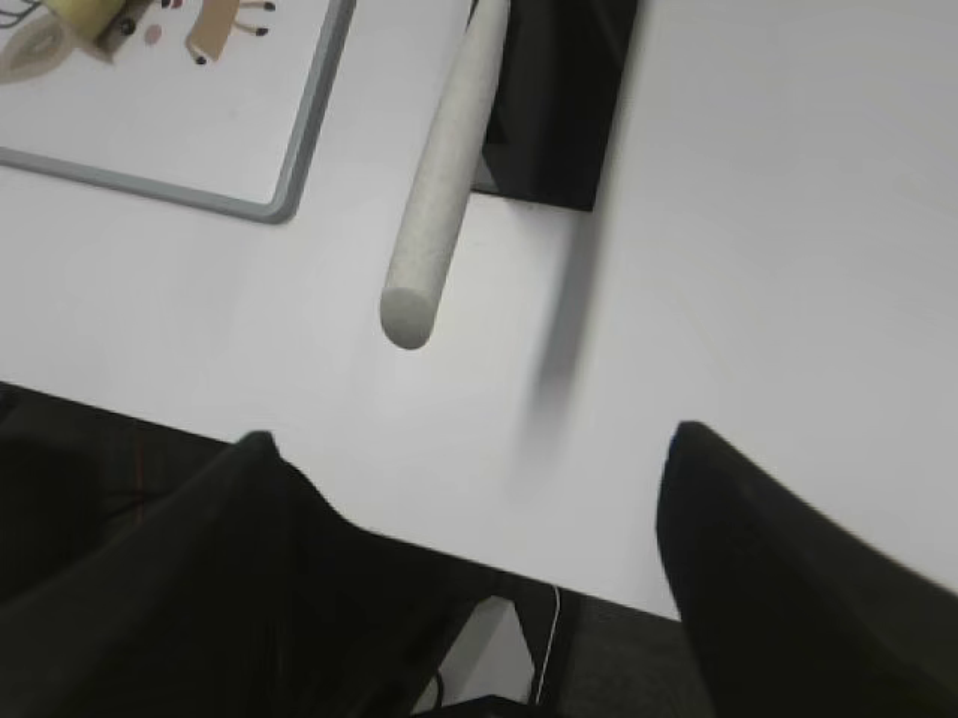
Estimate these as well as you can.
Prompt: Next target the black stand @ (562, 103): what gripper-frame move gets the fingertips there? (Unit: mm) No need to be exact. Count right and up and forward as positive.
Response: (+51, +22, +296)

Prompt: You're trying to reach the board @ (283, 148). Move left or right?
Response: left

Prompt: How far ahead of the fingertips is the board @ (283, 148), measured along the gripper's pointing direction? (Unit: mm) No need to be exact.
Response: 314

